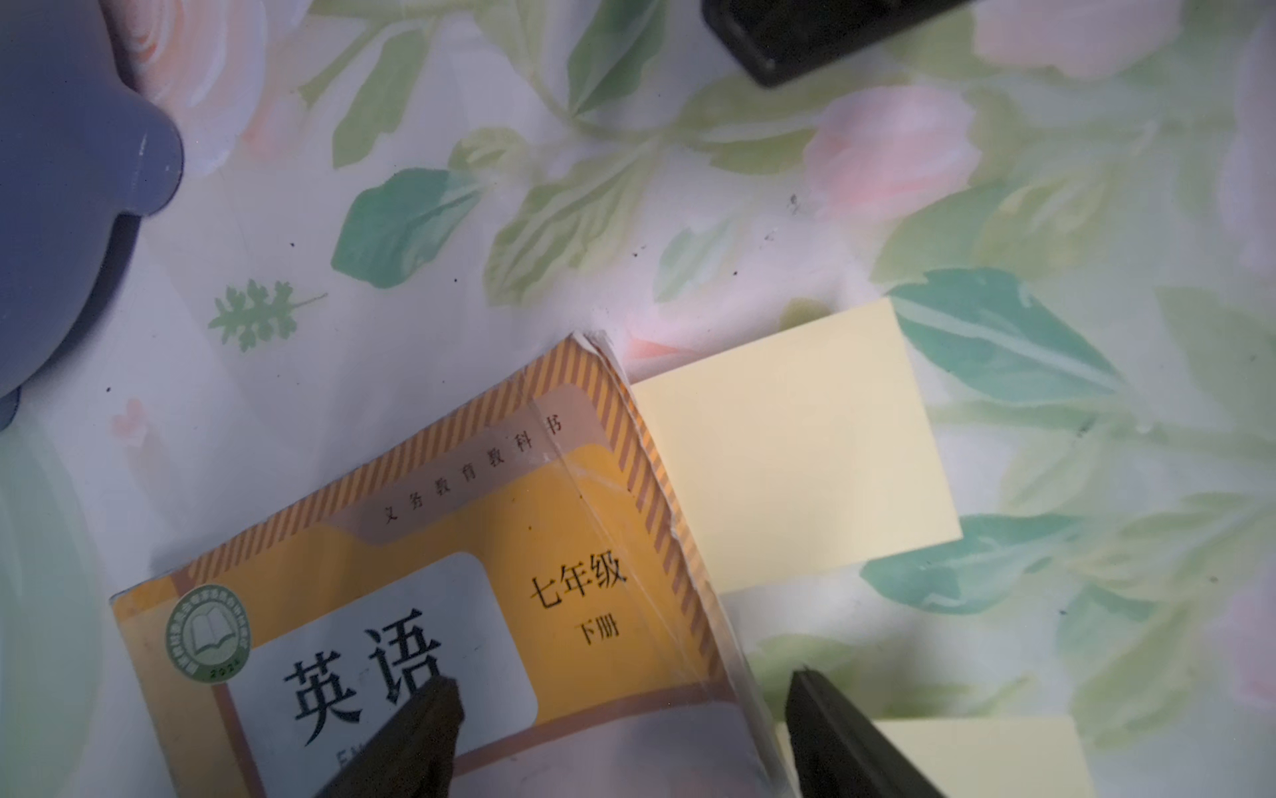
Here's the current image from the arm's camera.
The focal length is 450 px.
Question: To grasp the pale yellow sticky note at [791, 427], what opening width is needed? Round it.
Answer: Roughly 6 centimetres.

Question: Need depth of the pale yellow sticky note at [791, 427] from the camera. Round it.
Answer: Roughly 11 centimetres.

